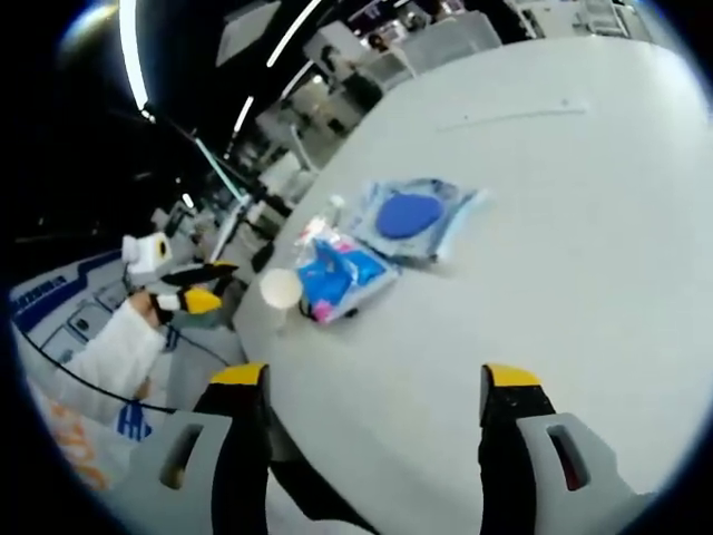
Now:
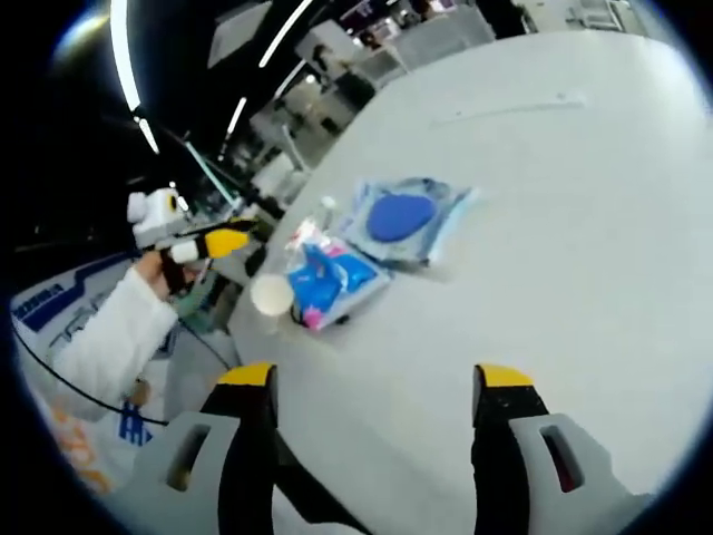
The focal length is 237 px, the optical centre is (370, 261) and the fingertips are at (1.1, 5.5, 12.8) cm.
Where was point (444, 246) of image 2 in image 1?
[452, 244]
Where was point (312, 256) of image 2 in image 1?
[322, 252]
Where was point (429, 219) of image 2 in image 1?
[437, 218]
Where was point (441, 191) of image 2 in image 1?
[449, 191]
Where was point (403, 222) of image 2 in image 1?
[412, 221]
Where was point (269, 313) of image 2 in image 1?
[277, 306]
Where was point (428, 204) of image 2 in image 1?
[436, 204]
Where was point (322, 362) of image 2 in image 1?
[330, 356]
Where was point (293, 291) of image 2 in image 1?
[302, 285]
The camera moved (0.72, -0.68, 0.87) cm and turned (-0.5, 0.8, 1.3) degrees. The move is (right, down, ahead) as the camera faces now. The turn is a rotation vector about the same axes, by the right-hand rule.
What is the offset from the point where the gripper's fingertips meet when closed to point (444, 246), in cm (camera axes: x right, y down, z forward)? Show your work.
Match in image 1: (452, 244)
Lens distortion: small
With the camera's turn undone = (452, 244) rotated by (0.5, -0.8, -1.3) degrees = (448, 240)
Disparity in y = 240 − 246 = -6 px, too small to triangulate
Estimated depth ≈ 23.8 cm
Right of the camera ≈ 7.7 cm
Down from the camera ≈ -1.5 cm
Offset = (right, down, depth) − fingertips = (7.7, -1.5, 23.8) − (1.1, 5.5, 12.8) = (6.6, -7.0, 11.0) cm
Would closing now pinch that exact spot? no
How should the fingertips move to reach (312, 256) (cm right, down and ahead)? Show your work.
Match in image 1: (322, 252)
Lens distortion: small
With the camera's turn undone = (322, 252) rotated by (0.5, -0.8, -1.3) degrees = (318, 251)
Disparity in x = 318 − 312 = 6 px, too small to triangulate
Estimated depth ≈ 31.4 cm
Right of the camera = (x − centre x) × depth ÷ focal length = (312 − 370) × 31.4 ÷ 237 = -7.7 cm
Down from the camera = (y − centre y) × depth ÷ focal length = (256 − 261) × 31.4 ÷ 237 = -0.7 cm
Offset = (right, down, depth) − fingertips = (-7.7, -0.7, 31.4) − (1.1, 5.5, 12.8) = (-8.8, -6.2, 18.6) cm
Would closing now pinch that exact spot? no
